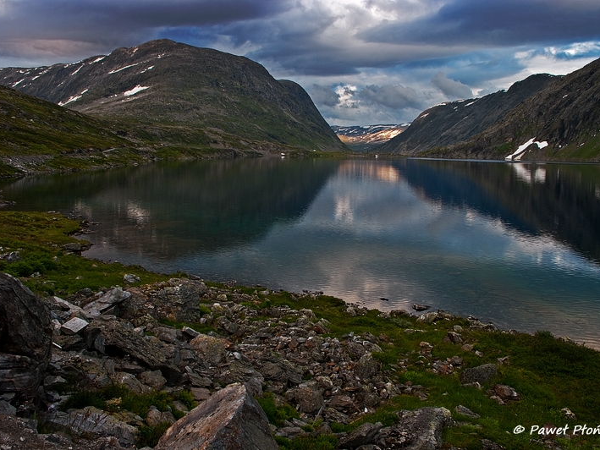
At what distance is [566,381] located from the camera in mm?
23883

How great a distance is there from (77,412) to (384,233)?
66.9 m

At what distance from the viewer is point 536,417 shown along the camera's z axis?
19.2m

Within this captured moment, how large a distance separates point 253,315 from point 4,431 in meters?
22.5

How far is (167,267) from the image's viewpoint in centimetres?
5051

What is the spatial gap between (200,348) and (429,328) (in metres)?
19.7

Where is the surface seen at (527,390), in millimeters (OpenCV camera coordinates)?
(11784, 8574, 21858)

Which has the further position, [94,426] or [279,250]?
[279,250]

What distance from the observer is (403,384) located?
21.8m

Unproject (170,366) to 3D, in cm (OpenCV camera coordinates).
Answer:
(-519, 569, 1689)

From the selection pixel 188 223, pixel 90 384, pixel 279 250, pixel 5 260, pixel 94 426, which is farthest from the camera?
pixel 188 223

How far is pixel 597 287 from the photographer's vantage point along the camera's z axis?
48.5 metres

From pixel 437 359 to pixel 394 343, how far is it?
350cm

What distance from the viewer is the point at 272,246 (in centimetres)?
6352

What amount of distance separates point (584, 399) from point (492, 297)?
23609 mm

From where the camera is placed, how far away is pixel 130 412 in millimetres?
12865

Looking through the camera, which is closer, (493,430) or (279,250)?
(493,430)

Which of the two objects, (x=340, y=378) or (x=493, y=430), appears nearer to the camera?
(x=493, y=430)

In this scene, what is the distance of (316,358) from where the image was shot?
23.2 meters

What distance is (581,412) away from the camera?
20457mm

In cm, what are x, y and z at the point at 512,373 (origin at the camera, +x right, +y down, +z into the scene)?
(1173, 821, 2331)

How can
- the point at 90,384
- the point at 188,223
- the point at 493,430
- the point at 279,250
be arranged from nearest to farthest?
the point at 90,384
the point at 493,430
the point at 279,250
the point at 188,223

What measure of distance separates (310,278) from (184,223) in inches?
1468
